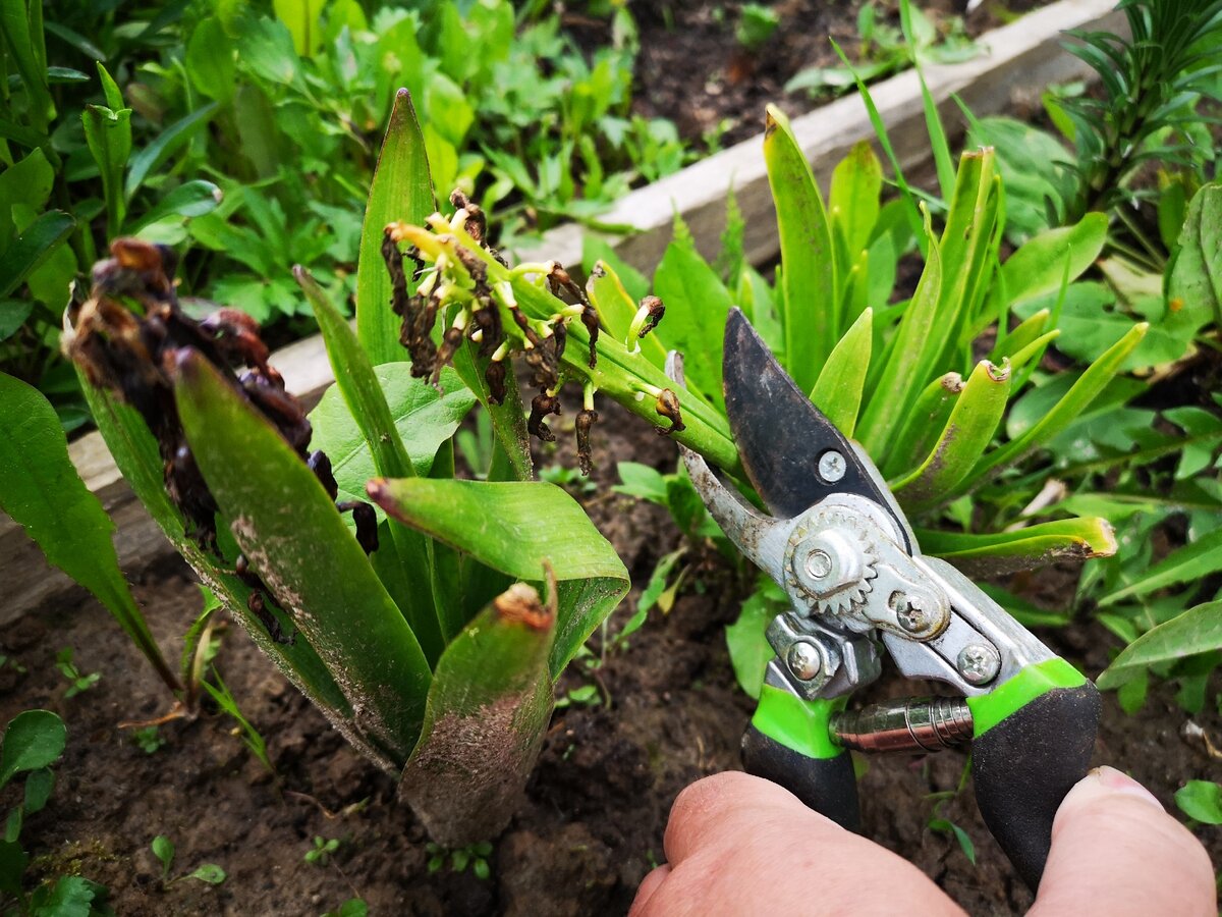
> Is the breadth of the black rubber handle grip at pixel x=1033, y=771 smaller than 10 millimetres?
no
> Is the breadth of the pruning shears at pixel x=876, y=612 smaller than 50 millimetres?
no
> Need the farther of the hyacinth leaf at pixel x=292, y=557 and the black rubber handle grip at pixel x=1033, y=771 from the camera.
the black rubber handle grip
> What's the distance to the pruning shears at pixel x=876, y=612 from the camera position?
about 299 millimetres
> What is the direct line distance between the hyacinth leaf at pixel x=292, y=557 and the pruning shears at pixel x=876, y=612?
about 145 millimetres
